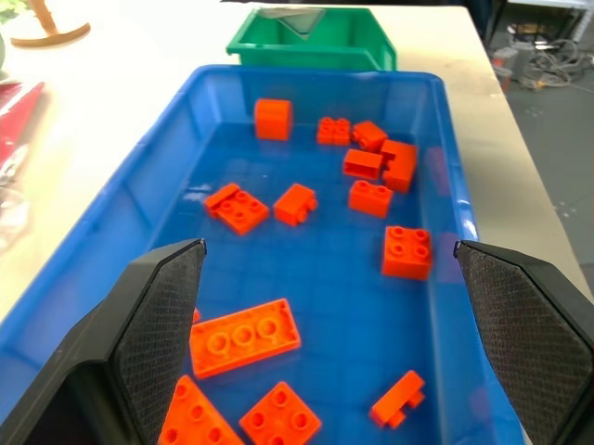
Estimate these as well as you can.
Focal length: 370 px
Camera-wise, point x=269, y=314 or point x=15, y=115, which is closer? Format: JSON -> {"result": "point x=269, y=314"}
Estimate the distance that separates point x=450, y=77 and point x=529, y=171. (Unit: m) Format: JSON -> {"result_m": 0.196}
Which is at less depth: point x=238, y=363 or point x=150, y=247? Format: JSON -> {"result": "point x=238, y=363"}
How far from point x=150, y=247 is point x=15, y=115 (m)? Format: JSON -> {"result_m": 0.265}
Which one is less deep in the scene, point x=529, y=171 or point x=450, y=77? Format: JSON -> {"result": "point x=529, y=171"}
Estimate the distance between the camera and point x=229, y=66. (Unit: m) Format: JSON -> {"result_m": 0.352}
